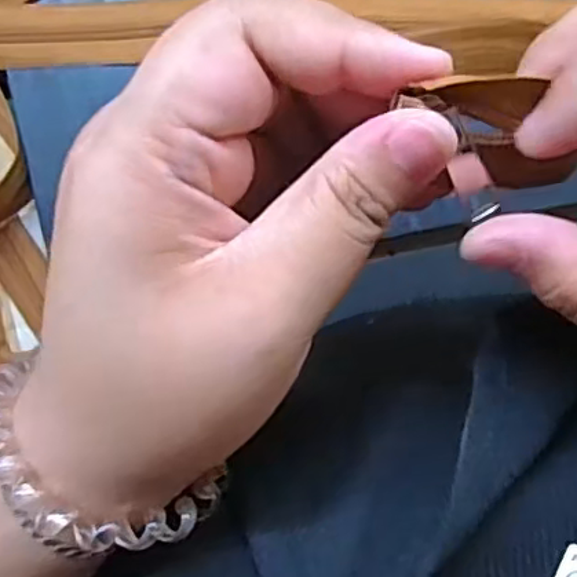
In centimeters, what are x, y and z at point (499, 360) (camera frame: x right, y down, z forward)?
(5.7, 1.9, 20.0)

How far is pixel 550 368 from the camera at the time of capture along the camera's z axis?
0.692 ft

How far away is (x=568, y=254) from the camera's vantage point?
0.167 metres

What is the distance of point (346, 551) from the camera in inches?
7.54

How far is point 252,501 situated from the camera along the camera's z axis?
213 mm

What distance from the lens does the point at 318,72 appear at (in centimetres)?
16.5

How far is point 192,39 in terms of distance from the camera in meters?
0.161

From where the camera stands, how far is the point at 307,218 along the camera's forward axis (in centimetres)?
16.7

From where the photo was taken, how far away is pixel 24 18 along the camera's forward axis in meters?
0.401

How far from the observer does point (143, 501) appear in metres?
0.191

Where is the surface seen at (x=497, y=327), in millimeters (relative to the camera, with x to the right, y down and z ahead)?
(57, 11, 203)

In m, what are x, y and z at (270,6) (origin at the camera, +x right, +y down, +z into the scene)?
(-0.003, -0.058, 0.162)
